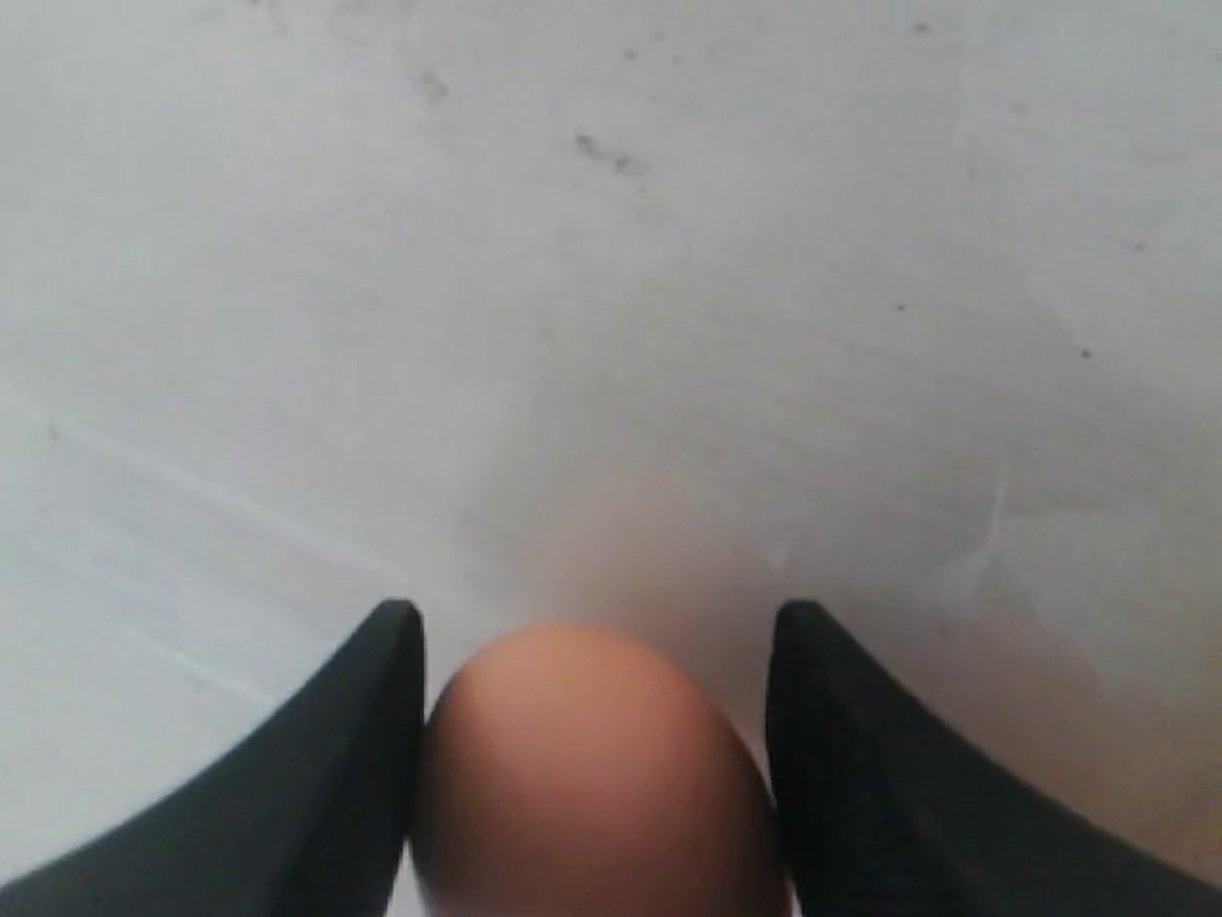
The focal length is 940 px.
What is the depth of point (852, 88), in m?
0.10
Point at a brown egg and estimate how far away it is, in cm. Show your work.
Location: (592, 791)
Endpoints: (421, 770), (757, 770)
Span in pixels = 757 - 421 = 336 px
True span ≈ 3.7 cm
Depth = focal length × true span / span in pixels = 940 × 3.7 / 336 = 10.4 cm
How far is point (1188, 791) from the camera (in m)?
0.12
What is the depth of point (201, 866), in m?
0.07
